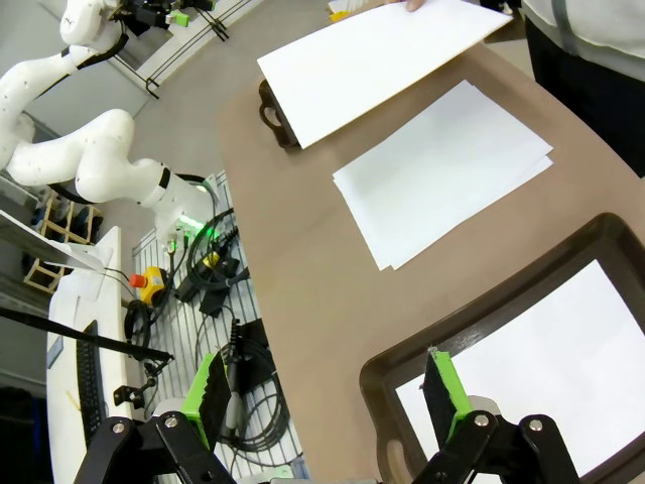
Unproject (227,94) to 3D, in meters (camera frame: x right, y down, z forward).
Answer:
(-0.835, -1.352, 2.814)

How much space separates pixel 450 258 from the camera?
1.519ft

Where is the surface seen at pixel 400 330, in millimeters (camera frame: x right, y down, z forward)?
(98, 100, 460)

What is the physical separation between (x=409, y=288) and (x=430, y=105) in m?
0.33

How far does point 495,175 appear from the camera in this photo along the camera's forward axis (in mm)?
472

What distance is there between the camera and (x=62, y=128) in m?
3.60

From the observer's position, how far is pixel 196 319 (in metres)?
0.86

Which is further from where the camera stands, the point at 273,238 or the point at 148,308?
the point at 148,308

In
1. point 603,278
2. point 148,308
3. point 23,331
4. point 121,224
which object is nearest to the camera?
point 603,278

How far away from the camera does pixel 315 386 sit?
48.6cm

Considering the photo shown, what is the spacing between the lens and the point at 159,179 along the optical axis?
82.4 cm

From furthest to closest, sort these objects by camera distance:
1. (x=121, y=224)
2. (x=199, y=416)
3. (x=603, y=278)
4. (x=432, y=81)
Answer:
(x=121, y=224), (x=432, y=81), (x=603, y=278), (x=199, y=416)

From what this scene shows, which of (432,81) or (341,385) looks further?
(432,81)

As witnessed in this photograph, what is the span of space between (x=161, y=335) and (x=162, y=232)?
28.1 cm

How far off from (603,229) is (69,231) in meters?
3.49

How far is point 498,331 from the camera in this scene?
393mm

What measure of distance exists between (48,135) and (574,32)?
5.25 m

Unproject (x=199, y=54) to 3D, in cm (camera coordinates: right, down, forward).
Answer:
(-149.2, -234.0, 366.8)

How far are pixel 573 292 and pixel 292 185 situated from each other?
1.635 feet

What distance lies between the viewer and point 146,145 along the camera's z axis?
10.803 ft

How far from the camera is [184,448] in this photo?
0.08m

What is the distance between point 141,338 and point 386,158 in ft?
2.63
